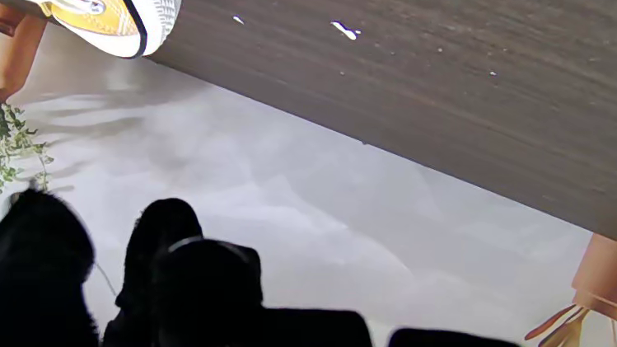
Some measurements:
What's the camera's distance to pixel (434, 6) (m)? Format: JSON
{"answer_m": 0.189}
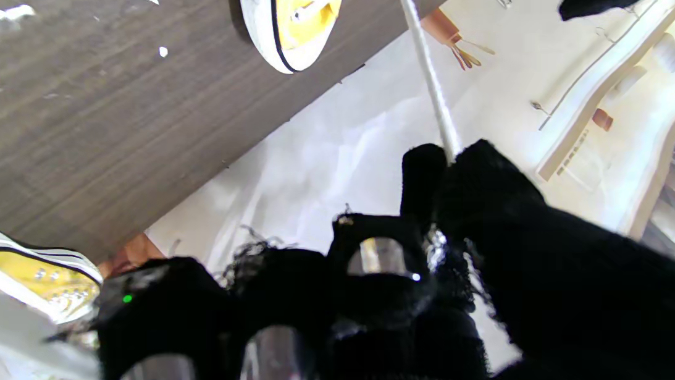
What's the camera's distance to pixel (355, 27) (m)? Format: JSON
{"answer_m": 0.455}
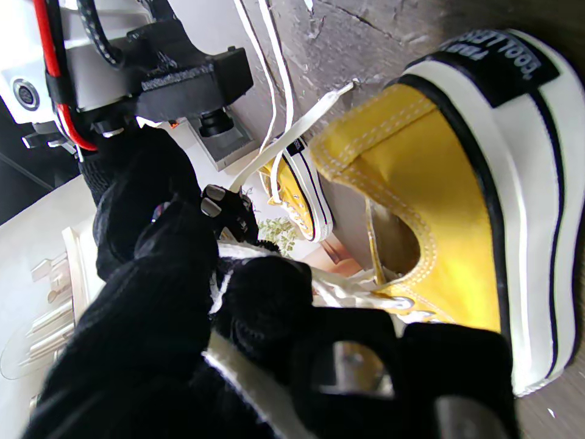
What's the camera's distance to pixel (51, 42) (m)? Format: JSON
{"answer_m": 0.120}
